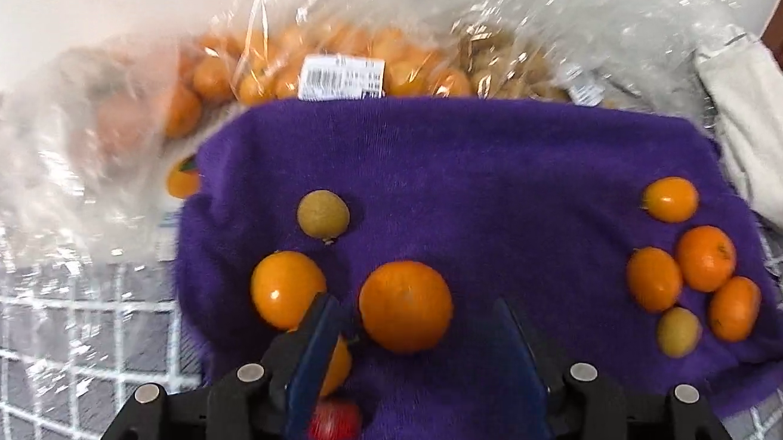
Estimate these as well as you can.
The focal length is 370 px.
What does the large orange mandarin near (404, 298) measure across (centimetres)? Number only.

3.9

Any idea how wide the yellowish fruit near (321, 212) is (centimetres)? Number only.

2.7

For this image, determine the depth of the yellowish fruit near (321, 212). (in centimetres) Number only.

17.5

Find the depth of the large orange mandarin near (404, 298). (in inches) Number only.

5.8

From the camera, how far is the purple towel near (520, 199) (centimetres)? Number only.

21.2

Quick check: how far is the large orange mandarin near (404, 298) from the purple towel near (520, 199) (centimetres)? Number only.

10.2

